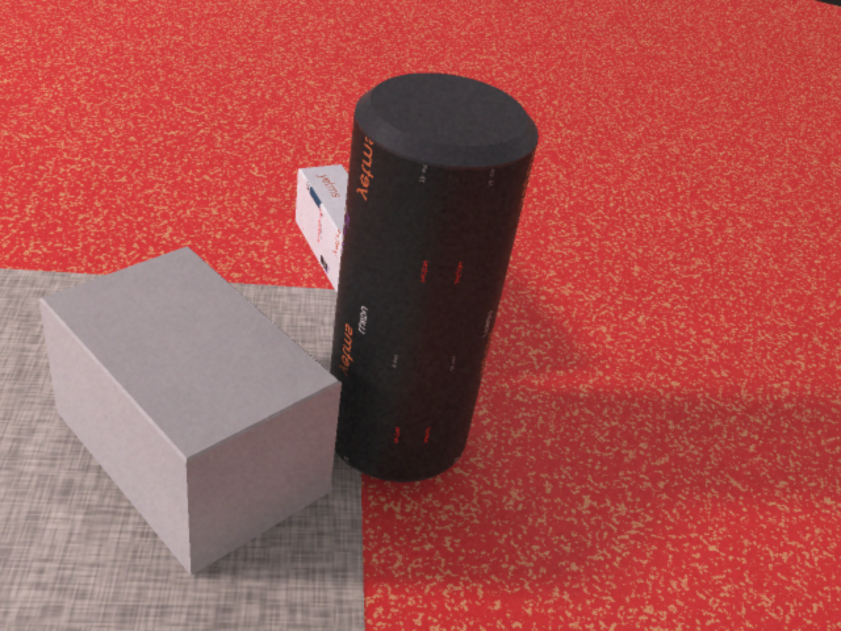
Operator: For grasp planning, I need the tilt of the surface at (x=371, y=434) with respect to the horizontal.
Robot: approximately 90 deg
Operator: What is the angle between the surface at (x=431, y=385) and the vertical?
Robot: approximately 0 deg
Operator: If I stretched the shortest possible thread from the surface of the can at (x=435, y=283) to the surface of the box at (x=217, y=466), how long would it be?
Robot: approximately 1.1 cm
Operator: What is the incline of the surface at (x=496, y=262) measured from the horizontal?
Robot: approximately 90 deg
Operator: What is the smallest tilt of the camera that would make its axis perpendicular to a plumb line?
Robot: approximately 38 deg
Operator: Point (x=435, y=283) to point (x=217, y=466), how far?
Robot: approximately 8.2 cm
